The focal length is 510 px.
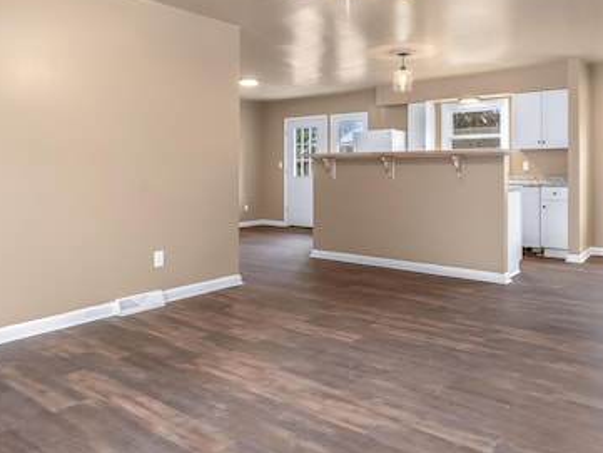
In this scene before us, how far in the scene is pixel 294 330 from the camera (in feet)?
11.0

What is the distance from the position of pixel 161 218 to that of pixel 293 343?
164cm

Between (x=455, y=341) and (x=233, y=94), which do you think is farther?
(x=233, y=94)

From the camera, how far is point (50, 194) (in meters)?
3.50

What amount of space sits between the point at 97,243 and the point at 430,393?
8.33 ft

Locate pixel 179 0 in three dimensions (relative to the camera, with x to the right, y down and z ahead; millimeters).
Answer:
(-894, -1689, 3862)

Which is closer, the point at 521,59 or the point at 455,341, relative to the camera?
the point at 455,341

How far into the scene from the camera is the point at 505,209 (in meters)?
4.46

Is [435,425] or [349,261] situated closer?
[435,425]

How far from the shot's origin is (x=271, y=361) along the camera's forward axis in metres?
2.81

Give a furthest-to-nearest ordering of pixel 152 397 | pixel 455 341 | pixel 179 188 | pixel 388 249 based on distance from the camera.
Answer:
pixel 388 249
pixel 179 188
pixel 455 341
pixel 152 397

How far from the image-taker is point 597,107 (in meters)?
5.66

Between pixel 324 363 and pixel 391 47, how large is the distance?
11.8 ft

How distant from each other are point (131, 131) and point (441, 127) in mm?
4498

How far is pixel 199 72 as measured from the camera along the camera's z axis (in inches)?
168

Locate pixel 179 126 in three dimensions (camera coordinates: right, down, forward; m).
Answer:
(-0.95, -0.81, 4.17)

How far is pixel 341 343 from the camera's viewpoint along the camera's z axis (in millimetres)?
3052

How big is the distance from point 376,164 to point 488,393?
3.45 m

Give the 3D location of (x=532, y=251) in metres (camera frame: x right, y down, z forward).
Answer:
(2.86, 0.31, 6.02)

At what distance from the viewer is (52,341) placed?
10.9ft

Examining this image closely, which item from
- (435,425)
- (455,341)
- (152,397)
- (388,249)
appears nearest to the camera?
(435,425)

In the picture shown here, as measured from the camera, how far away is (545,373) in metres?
2.48

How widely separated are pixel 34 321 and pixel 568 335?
11.0ft
